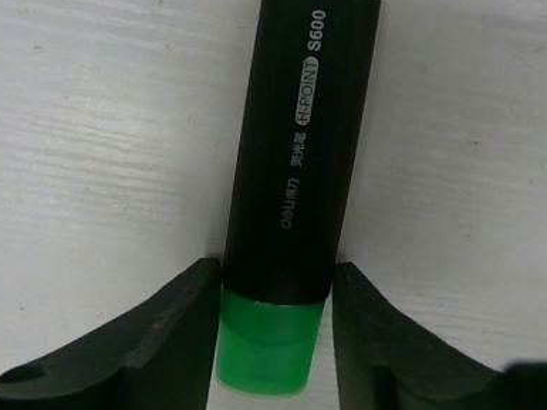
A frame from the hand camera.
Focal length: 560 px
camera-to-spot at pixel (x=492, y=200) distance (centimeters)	13.8
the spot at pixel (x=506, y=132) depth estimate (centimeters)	12.9
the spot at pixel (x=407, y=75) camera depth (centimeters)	12.4
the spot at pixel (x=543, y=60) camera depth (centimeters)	12.1
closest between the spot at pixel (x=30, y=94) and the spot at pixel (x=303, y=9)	spot at pixel (x=303, y=9)
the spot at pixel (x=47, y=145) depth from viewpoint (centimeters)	13.5
